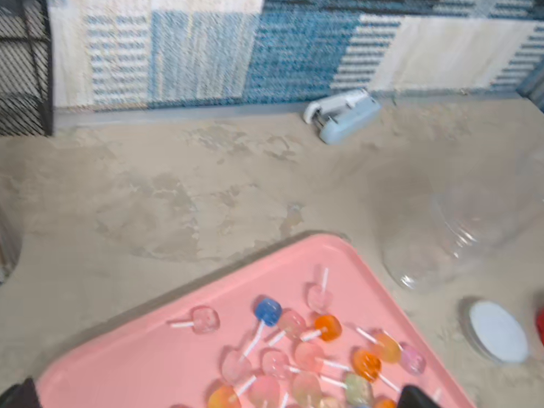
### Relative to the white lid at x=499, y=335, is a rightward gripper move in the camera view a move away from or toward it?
toward

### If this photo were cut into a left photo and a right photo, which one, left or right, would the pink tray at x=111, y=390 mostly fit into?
left

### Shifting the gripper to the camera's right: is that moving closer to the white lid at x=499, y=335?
yes

